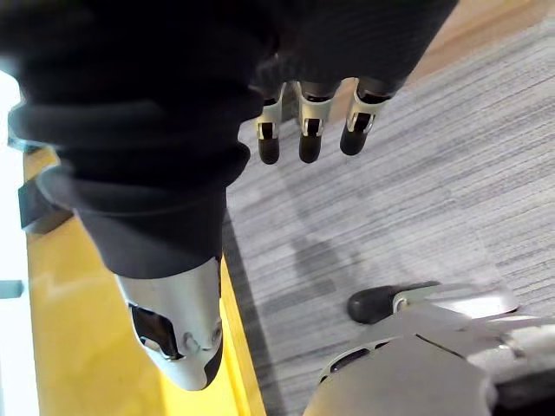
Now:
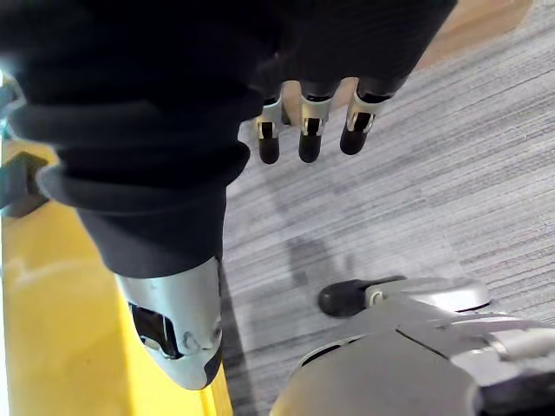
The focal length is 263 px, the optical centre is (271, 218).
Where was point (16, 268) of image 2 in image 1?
[45, 282]
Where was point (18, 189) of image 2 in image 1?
[42, 205]
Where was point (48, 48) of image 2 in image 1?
on the gripper
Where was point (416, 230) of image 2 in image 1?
[447, 232]
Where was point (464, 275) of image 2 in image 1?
[501, 277]
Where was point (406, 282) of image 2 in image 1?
[439, 288]
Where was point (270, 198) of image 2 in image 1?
[292, 203]
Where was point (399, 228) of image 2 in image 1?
[429, 231]
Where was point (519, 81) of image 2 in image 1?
[546, 75]
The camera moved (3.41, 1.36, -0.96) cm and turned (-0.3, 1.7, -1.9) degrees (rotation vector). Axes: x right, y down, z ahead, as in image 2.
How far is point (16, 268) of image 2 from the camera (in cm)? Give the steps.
In image 1: (45, 282)
Lens distortion: small
With the camera's turn undone = (45, 282) rotated by (0.3, -1.7, 1.9) degrees = (29, 274)
Parallax in x = 29 - 16 = 13 px
Pixels from centre = 29 - 271 = -242 px
Depth = (focal length * move right - pixels from centre * move ahead) / parallax = (263 * 3.41 - (-242) * (-0.96)) / 13 = (896.83 - 232.32) / 13 = 664.51 / 13 = 51.1 cm
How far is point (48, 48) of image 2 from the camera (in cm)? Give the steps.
In image 1: it moves with the camera, so can't triangulate
Depth by eye ~ 5.0 cm
